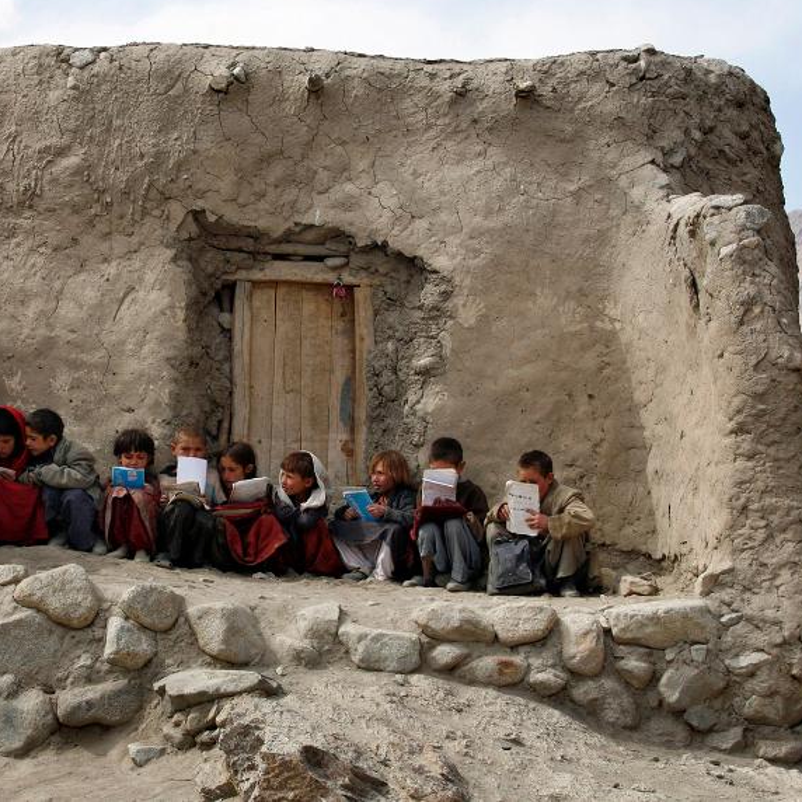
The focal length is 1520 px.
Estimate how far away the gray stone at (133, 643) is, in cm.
545.7
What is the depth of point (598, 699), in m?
5.668
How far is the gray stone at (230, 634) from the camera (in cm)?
549.6
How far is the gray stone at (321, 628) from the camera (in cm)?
561.7
